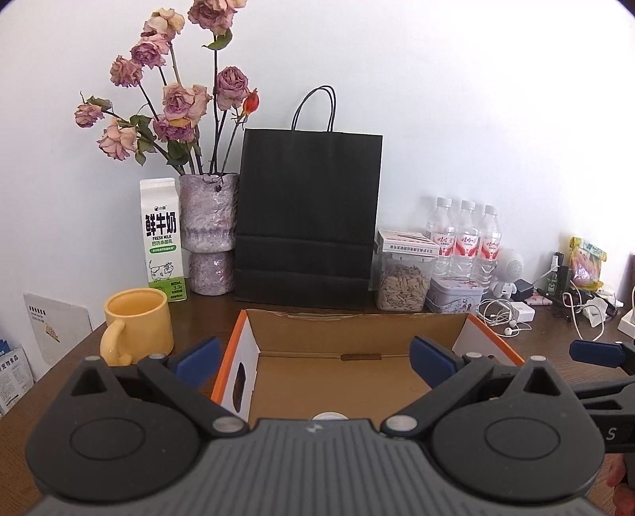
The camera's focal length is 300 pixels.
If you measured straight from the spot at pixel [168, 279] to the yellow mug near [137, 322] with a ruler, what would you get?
Around 205 mm.
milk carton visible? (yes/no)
Yes.
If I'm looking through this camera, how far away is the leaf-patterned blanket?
I can't answer that: there isn't a leaf-patterned blanket in the photo.
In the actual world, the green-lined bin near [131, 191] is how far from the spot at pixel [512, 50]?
This image doesn't seem to have a green-lined bin in it.
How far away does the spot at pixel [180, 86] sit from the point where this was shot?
Somewhere near 361 mm.
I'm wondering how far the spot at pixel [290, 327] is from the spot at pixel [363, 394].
Just about 129 mm.
